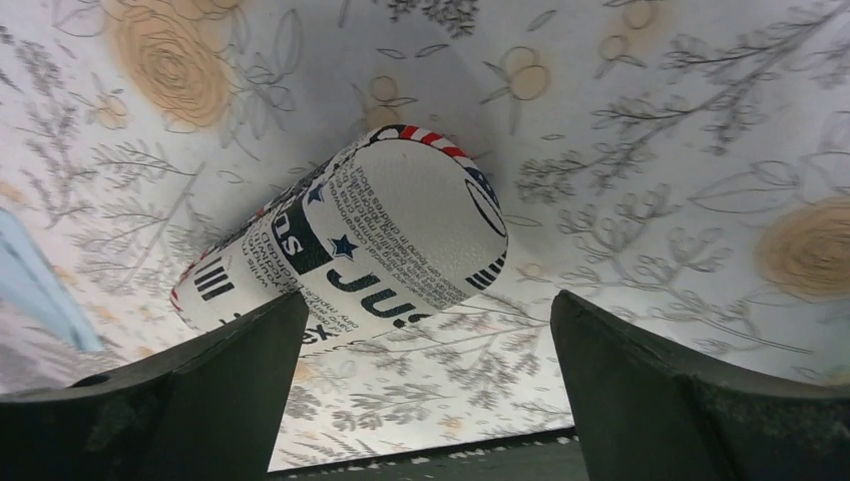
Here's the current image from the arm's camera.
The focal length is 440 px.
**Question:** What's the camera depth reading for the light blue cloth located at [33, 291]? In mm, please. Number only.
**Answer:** 287

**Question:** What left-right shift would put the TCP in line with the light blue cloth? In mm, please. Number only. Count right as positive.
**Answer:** -264

